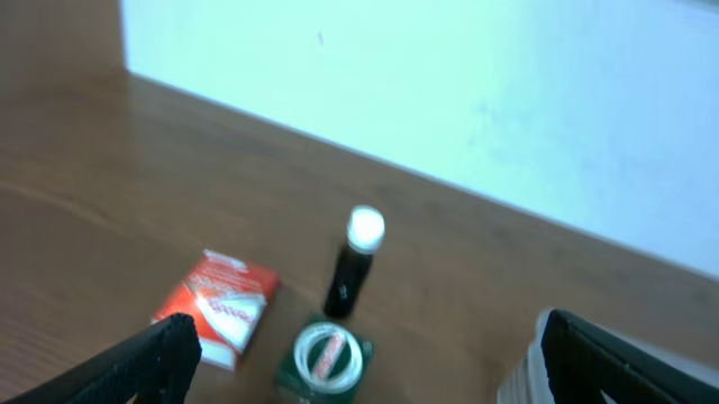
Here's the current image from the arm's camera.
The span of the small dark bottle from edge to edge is 2.9 cm.
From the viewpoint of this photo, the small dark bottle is 30.7 cm away.
